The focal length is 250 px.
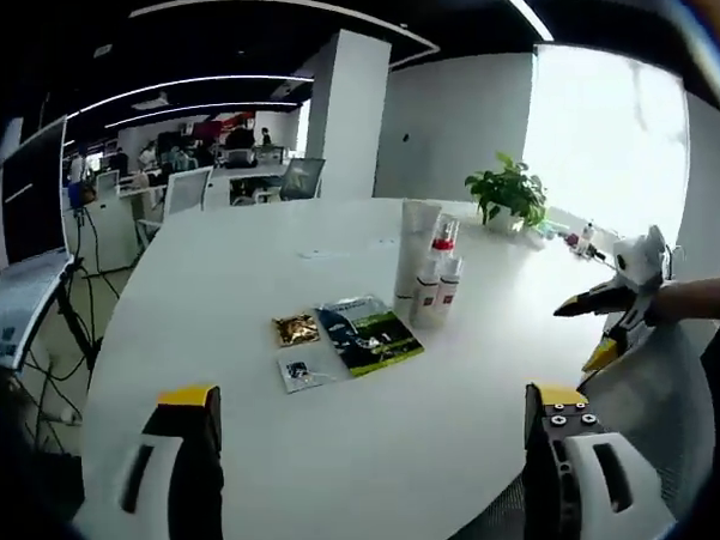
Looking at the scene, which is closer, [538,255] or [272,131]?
[538,255]

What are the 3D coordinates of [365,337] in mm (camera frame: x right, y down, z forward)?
(8, 96, 354)

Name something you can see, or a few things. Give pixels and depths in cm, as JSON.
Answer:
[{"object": "tall white tube", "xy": [415, 244], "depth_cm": 36.1}]

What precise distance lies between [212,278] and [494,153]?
2.82m

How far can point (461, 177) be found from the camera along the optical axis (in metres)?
2.69

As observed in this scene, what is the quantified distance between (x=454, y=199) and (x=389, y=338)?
288.3 centimetres

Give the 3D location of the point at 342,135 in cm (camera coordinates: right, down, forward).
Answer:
(-22.7, -156.7, 266.3)

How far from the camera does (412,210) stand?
1.126ft

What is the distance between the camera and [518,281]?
1.865ft

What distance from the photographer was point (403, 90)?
310.9cm

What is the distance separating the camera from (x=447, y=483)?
0.17 m

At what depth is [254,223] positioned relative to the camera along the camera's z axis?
2.593 ft

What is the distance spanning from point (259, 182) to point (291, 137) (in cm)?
297.3

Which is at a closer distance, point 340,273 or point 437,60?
point 340,273

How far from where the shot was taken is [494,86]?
6.516 ft

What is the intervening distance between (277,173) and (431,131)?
6.663 ft

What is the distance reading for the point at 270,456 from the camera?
18.4cm

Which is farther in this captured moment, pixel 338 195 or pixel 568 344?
pixel 338 195
